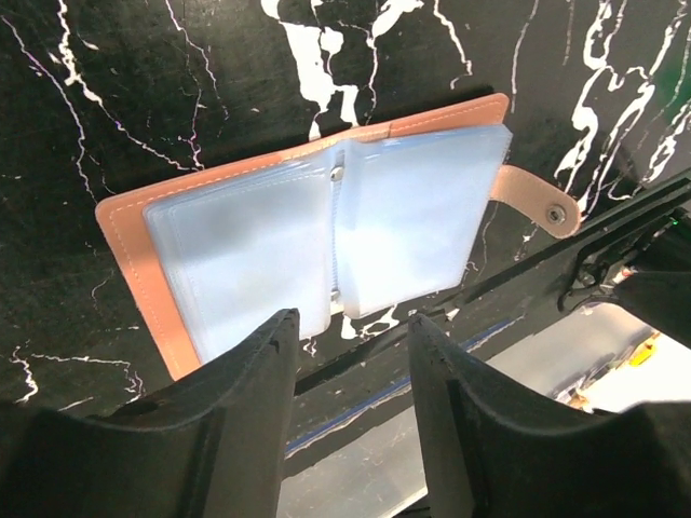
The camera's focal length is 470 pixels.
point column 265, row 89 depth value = 141 millimeters
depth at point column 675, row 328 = 152 millimeters
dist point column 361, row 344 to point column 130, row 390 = 138 millimeters
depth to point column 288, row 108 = 150 millimeters
